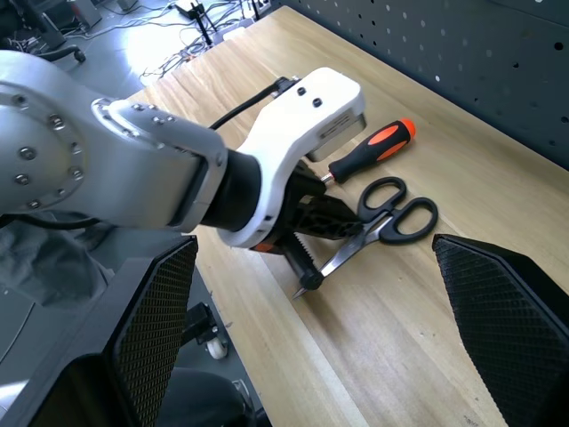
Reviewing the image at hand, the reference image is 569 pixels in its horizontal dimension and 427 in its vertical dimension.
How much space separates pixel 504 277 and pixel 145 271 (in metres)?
0.075

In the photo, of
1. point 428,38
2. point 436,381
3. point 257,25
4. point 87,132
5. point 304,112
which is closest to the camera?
point 87,132

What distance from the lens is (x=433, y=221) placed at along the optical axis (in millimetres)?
276

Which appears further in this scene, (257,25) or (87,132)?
(257,25)

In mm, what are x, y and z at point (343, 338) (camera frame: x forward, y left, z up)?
(253, -45, -90)

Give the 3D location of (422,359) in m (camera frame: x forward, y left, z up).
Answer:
(0.232, -0.094, -0.097)

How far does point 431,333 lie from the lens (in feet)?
0.783

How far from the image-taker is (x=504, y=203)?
0.897ft

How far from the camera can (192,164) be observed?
6.77 inches

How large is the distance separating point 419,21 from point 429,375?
11.88 inches

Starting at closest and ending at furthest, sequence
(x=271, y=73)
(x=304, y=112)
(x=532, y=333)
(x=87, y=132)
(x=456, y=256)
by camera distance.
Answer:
(x=532, y=333) < (x=456, y=256) < (x=87, y=132) < (x=304, y=112) < (x=271, y=73)

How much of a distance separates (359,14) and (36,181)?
38.6 cm

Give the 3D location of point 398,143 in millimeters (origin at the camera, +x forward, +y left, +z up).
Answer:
(318, -107, 63)

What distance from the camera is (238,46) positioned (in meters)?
0.516

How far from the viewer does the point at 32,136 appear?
0.440 ft

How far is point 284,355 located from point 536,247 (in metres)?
0.198

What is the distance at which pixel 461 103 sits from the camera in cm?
33.5

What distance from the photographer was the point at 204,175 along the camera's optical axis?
0.177 meters

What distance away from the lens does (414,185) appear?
305 mm

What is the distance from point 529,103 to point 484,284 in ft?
0.864

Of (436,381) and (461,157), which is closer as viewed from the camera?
(436,381)

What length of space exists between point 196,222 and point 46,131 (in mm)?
80
